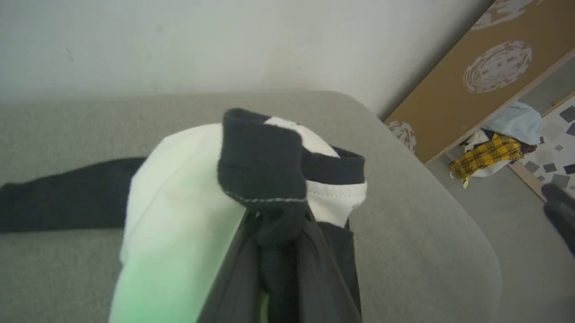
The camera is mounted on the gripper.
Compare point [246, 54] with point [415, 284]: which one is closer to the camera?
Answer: point [415, 284]
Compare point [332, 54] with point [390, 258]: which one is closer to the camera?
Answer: point [390, 258]
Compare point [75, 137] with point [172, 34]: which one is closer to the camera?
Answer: point [75, 137]
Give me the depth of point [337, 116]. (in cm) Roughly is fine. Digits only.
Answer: 44
